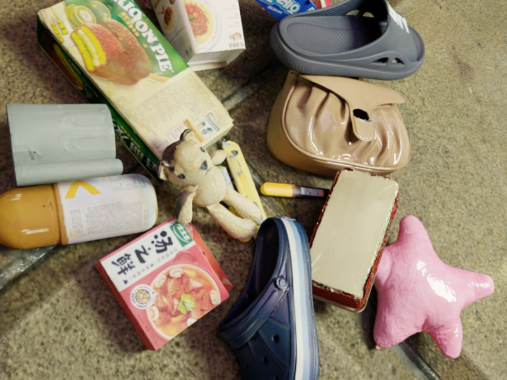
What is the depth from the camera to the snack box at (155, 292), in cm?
55.1
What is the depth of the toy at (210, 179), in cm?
55.9
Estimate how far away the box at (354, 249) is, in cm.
61.4
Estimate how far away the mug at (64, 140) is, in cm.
51.8
